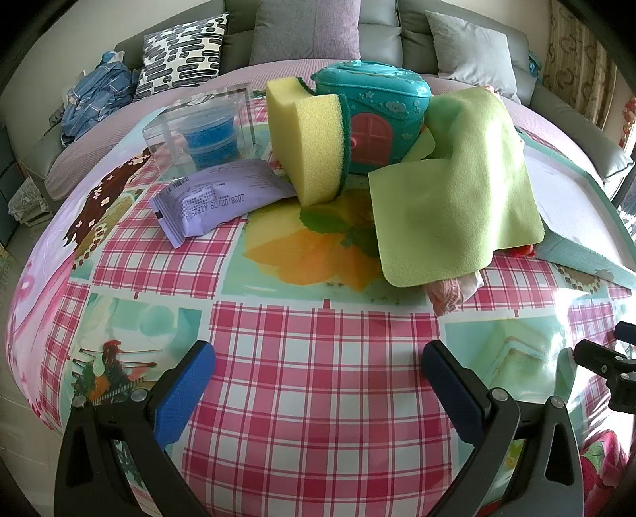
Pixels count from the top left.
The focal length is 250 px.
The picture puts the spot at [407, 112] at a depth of 12.7 centimetres.
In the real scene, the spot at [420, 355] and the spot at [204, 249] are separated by 13.9 centimetres, point to point.
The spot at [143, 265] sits 13.8 centimetres from the camera.
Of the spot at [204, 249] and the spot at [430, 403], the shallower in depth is the spot at [430, 403].
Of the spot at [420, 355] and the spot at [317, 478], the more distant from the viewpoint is the spot at [420, 355].
